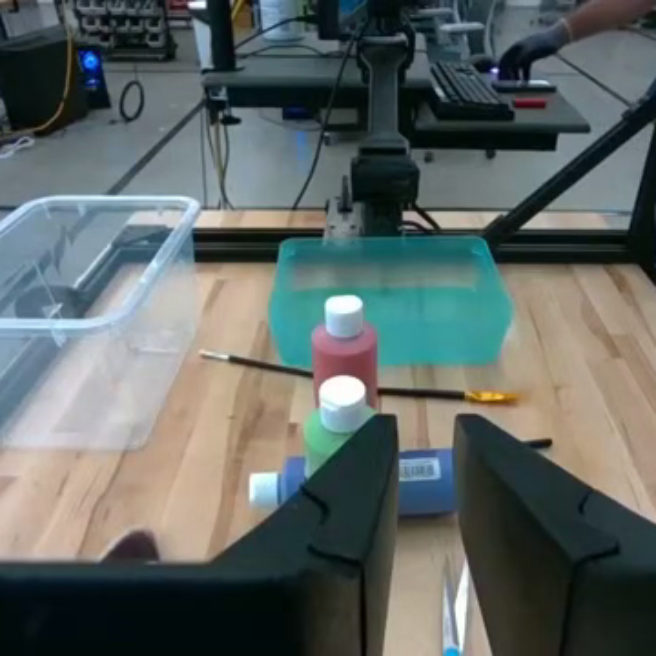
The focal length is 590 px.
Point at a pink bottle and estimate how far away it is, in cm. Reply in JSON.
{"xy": [343, 336], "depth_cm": 42.4}
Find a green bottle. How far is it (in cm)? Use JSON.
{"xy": [343, 410], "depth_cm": 33.4}
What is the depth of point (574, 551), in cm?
6.0
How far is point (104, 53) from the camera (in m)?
5.248
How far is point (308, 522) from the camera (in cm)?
6.6
